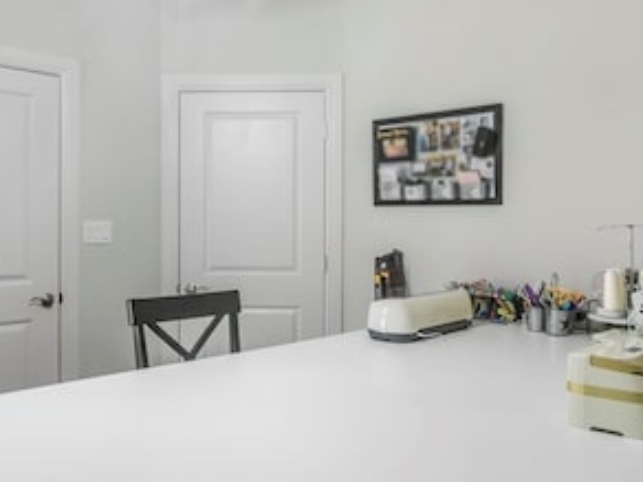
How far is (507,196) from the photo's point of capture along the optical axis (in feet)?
9.71

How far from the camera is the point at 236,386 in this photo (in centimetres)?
162

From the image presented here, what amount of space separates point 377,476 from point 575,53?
2189mm

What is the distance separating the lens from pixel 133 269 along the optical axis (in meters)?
3.38

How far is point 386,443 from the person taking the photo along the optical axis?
1.24 meters

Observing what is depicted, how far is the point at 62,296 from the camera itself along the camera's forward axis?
307cm

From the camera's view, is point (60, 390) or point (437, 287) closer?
point (60, 390)

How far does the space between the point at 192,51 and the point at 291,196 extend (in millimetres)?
945

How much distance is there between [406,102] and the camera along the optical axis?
327cm

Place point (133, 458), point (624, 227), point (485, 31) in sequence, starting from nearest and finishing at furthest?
point (133, 458), point (624, 227), point (485, 31)

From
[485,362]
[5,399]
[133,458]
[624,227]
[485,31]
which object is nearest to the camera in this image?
[133,458]

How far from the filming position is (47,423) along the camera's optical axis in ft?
4.25

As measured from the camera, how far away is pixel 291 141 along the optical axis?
350 cm

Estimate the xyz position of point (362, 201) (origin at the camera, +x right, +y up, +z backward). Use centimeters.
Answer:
(19, 21, -346)

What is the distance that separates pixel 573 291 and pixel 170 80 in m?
2.17

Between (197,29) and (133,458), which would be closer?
(133,458)

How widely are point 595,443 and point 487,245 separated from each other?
1.78 metres

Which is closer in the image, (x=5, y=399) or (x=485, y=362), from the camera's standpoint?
(x=5, y=399)

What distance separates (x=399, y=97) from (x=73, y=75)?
1593 mm

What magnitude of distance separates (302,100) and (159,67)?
2.59 ft

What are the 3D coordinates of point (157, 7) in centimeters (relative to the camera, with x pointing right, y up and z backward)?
(-88, 125, -339)

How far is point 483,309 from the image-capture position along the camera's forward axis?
2.78 metres

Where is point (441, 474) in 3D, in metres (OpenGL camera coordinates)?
(0.18, -0.36, -1.11)
